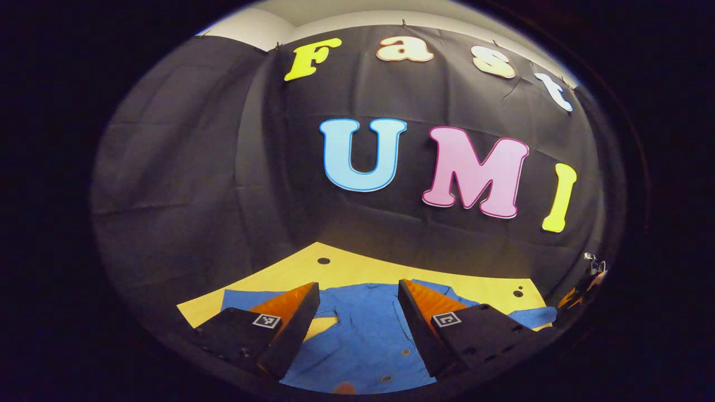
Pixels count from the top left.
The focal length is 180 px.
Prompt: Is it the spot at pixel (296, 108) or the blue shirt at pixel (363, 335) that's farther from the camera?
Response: It would be the spot at pixel (296, 108).

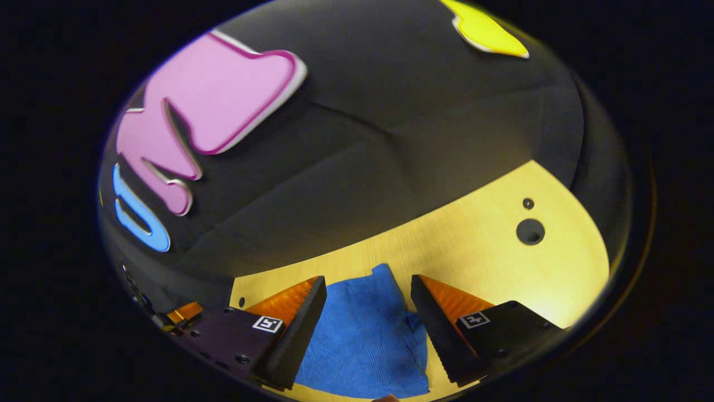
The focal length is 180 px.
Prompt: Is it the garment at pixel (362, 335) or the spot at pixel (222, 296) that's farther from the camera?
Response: It would be the spot at pixel (222, 296).

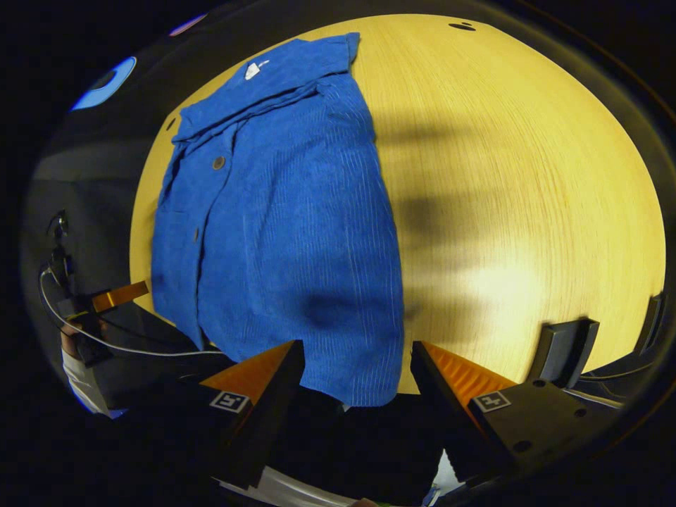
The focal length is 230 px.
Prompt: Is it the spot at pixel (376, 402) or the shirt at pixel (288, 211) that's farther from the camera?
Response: It would be the shirt at pixel (288, 211).

